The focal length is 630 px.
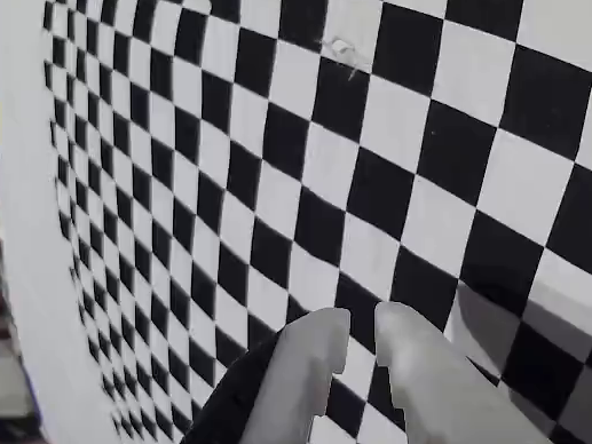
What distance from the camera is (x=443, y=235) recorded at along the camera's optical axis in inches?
6.06

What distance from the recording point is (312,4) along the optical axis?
17.0cm

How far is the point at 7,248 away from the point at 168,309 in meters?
0.39

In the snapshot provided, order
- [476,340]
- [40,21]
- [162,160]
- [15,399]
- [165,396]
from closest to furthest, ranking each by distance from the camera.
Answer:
[476,340] → [162,160] → [165,396] → [40,21] → [15,399]

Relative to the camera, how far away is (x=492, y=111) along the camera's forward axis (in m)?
0.13

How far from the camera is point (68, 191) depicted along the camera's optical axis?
38.2 cm

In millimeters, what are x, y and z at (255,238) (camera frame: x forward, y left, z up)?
(217, 14, -6)

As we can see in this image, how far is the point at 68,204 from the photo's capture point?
388 mm

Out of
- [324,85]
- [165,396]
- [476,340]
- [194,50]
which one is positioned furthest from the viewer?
[165,396]

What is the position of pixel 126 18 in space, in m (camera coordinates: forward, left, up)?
(0.263, 0.078, 0.092)

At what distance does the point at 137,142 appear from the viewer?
0.28 meters

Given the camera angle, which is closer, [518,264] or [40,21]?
[518,264]

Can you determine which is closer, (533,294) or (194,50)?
(533,294)

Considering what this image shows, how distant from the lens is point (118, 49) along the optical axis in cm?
27.4

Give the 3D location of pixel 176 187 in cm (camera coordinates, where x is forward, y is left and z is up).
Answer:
(25.8, 5.0, 1.4)

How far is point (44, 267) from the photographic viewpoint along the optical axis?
18.82 inches

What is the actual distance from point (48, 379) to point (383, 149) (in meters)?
0.55

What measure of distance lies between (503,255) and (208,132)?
12.5cm

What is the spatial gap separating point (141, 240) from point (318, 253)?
0.14 m

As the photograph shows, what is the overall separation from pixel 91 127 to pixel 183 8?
127mm

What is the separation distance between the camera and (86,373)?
17.87 inches

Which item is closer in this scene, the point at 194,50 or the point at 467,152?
the point at 467,152
